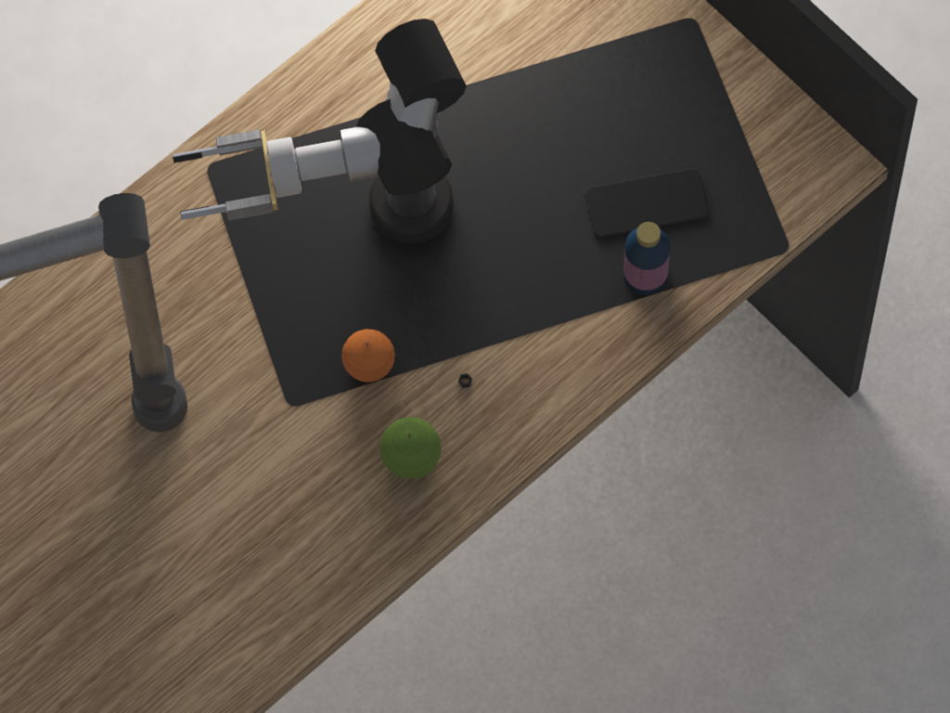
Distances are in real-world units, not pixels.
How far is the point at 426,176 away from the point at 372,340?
283 millimetres

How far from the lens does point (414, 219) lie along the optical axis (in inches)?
193.73

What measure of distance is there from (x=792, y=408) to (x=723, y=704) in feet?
1.582

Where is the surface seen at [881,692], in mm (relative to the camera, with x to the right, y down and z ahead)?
(593, 489, 5474)

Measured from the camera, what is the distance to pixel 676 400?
5665 mm

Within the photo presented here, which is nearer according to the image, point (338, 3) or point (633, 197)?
point (633, 197)

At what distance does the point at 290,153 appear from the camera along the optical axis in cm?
460.4

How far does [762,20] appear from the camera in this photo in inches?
196.25

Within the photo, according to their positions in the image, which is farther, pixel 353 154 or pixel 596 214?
pixel 596 214

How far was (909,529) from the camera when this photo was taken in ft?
18.295

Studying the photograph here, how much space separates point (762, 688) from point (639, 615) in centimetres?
21.0

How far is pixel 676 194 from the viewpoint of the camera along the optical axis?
4.961m

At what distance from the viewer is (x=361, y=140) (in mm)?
4609

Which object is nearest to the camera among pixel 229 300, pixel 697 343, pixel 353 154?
pixel 353 154

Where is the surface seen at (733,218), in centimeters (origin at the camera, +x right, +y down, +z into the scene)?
(34.1, -18.2, 495.4)

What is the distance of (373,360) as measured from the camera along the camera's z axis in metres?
4.815

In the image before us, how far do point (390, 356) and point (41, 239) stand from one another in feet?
2.027
